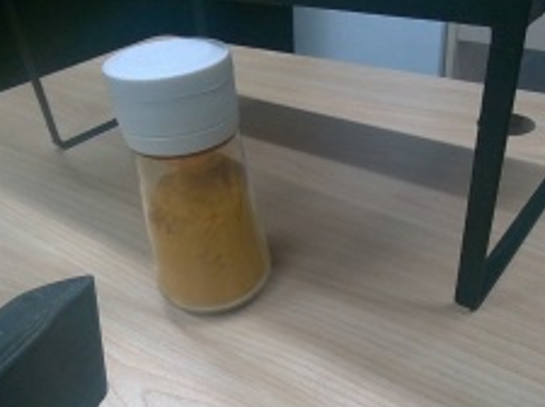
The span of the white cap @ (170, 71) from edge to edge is 6.1 cm.
